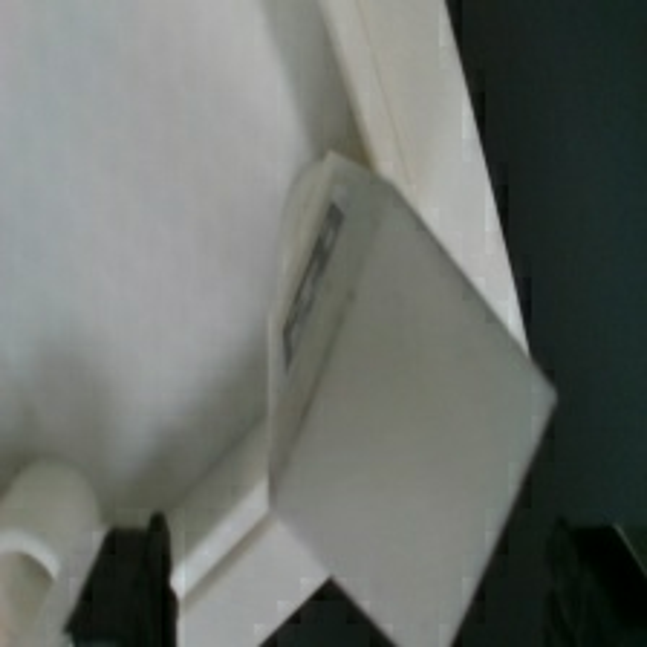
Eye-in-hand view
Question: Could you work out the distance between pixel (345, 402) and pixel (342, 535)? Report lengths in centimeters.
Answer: About 1.2 cm

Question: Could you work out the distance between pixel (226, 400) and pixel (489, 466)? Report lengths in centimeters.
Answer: About 11.1 cm

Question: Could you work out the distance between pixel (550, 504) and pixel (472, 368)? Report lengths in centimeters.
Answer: About 14.8 cm

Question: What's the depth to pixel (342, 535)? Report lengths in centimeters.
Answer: About 7.3 cm

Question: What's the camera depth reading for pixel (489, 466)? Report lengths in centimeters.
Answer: About 7.4 cm

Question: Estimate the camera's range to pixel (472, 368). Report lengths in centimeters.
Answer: About 7.2 cm

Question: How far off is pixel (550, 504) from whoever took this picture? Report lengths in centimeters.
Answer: About 19.5 cm

